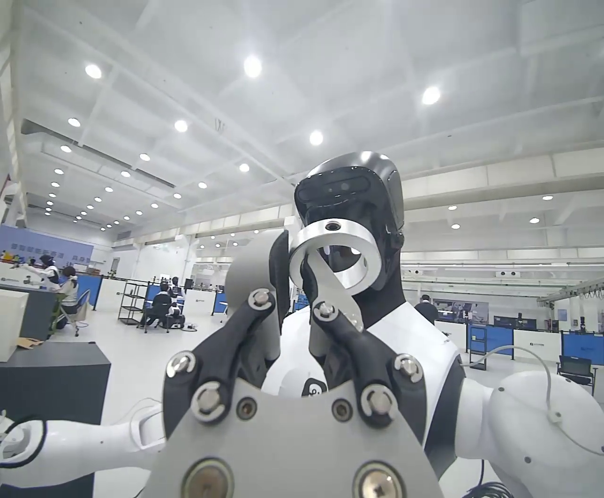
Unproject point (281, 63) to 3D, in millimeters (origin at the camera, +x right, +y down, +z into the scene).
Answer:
(-202, -2824, 3262)

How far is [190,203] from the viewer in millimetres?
7325

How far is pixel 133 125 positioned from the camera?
4.49 meters

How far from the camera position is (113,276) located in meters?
6.33

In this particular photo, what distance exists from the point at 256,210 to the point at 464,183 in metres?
5.74

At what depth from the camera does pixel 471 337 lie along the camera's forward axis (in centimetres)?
556.6

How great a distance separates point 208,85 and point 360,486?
4.81 m

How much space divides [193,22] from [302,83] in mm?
1706

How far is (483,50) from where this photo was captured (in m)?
2.77

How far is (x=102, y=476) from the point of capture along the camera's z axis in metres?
1.25

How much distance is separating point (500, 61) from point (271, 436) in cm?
490.5

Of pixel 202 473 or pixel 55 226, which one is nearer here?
pixel 202 473

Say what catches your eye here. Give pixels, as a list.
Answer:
- wide silver metal ring (350, 237)

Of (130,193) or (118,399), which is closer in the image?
(118,399)

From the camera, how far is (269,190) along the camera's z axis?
20.933 ft

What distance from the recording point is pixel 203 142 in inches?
190.68

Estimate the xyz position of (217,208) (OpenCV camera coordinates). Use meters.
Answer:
(-2.528, -1.443, 7.364)

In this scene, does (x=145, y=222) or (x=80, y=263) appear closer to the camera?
(x=80, y=263)
